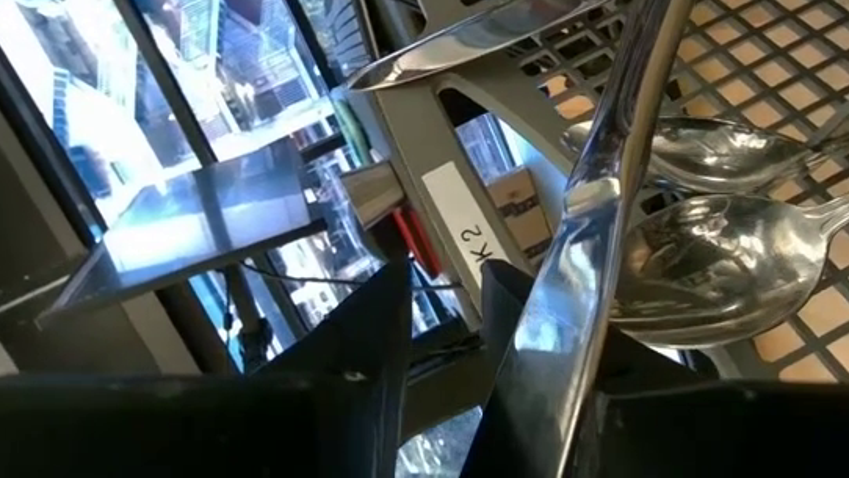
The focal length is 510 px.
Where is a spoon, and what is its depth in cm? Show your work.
Position in the image: (724, 260)
Edge pixels: (742, 195), (754, 334)
Size in pixels = √((754 - 742)² + (334 - 195)²) = 140 px
Physical size ≈ 3.6 cm
Depth = focal length · physical size / size in pixels = 510 · 3.6 / 140 = 13.1 cm
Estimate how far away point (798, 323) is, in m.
0.131
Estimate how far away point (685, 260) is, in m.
0.133
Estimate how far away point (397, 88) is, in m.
0.181
